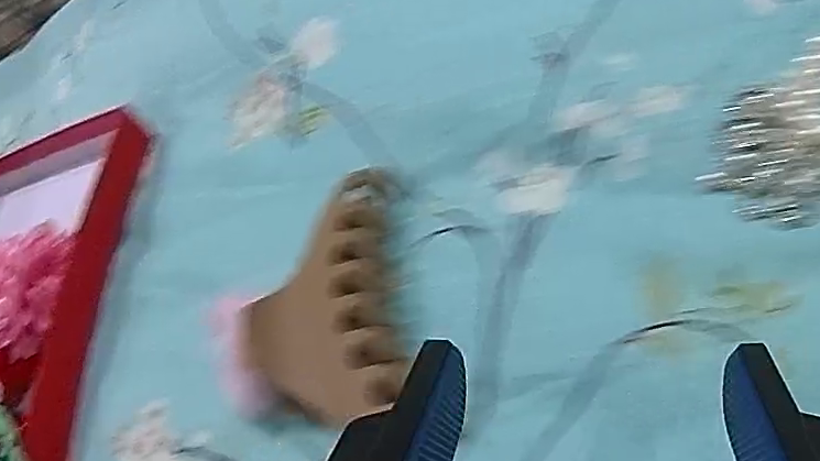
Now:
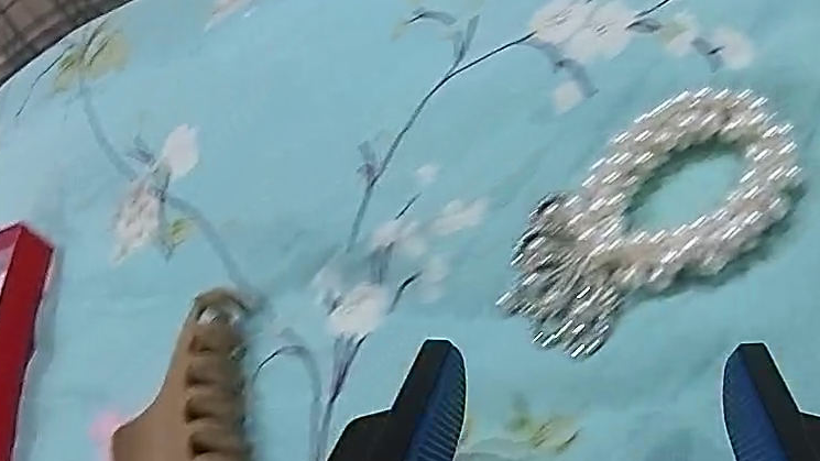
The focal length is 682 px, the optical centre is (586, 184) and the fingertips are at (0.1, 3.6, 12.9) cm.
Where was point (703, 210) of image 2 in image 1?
out of view
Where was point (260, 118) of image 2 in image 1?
[413, 11]
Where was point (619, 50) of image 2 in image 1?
out of view
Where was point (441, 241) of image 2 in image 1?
[640, 123]
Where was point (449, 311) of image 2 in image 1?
[645, 190]
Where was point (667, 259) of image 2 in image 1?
out of view
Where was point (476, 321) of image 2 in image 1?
[671, 198]
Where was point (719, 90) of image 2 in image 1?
out of view
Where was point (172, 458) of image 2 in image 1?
[313, 335]
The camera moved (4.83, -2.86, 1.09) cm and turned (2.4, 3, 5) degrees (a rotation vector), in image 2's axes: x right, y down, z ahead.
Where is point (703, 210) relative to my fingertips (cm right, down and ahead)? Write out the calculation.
Match in image 1: out of view, so can't triangulate
Depth ≈ 17.1 cm
Right of the camera = (x − centre x) × depth ÷ focal length = (703 − 586) × 17.1 ÷ 682 = 2.9 cm
Down from the camera = (y − centre y) × depth ÷ focal length = (210 − 184) × 17.1 ÷ 682 = 0.7 cm
Offset = (right, down, depth) − fingertips = (2.9, 0.7, 17.1) − (0.1, 3.6, 12.9) = (2.8, -2.9, 4.2) cm
Between the fingers? no
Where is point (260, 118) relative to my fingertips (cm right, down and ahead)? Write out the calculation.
Match in image 1: (413, 11)
Lens distortion: too large to triangulate
Depth ≈ 28.6 cm
Right of the camera ≈ -14.9 cm
Down from the camera ≈ -3.0 cm
Offset = (right, down, depth) − fingertips = (-14.9, -3.0, 28.6) − (0.1, 3.6, 12.9) = (-15.0, -6.6, 15.7) cm
Between the fingers? no
